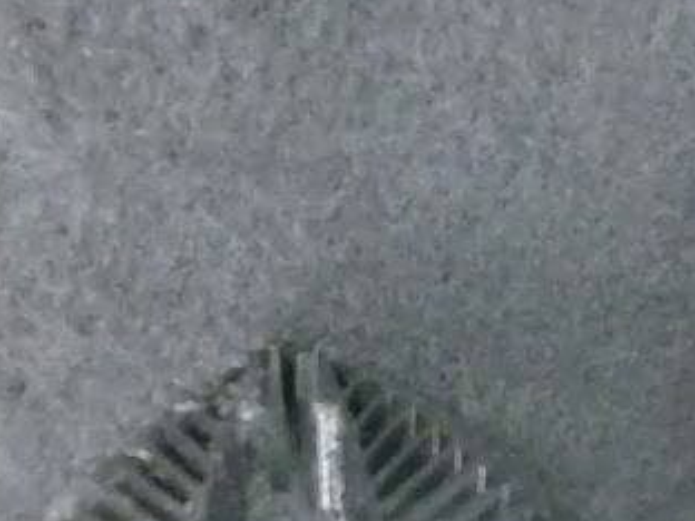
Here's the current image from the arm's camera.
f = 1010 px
I'd like to know the distance between the spot at pixel (687, 470) and the spot at pixel (306, 94). Answer in inches. Tell me briefly.
Answer:
Straight line: 2.7 inches.
what depth is the spot at pixel (132, 421) at
Answer in inches. Tell me briefly.
Answer:
Depth: 5.0 inches.
At what distance from the camera does the spot at pixel (306, 94) appear? Answer in inches. Answer in a sentence.
Answer:
It's roughly 4.5 inches from the lens.
How far is the spot at pixel (134, 315) from where the picture was taken? Answer in inches. Answer in a sentence.
Answer:
The spot at pixel (134, 315) sits about 4.8 inches away.
So how far away from us is the spot at pixel (364, 510) in this picture? Answer in inches. Answer in a sentence.
Answer:
That's 4.0 inches.
What is the Euclidean distance between the spot at pixel (364, 510) and the spot at pixel (134, 315)? Answer in inches. Answer in a sentence.
Answer:
The distance is about 1.5 inches.
